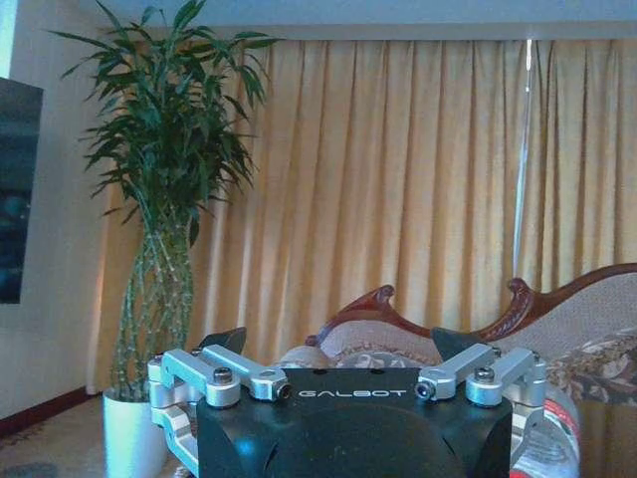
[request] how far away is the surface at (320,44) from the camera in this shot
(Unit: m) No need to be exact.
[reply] 2.37 m
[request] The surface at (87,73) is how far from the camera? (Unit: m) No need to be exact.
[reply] 2.23 m
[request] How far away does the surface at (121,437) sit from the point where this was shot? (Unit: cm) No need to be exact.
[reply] 158 cm
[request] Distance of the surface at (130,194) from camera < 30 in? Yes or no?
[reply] No
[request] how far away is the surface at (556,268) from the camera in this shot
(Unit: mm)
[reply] 2125 mm
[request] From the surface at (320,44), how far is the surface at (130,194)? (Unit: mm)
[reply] 1448 mm
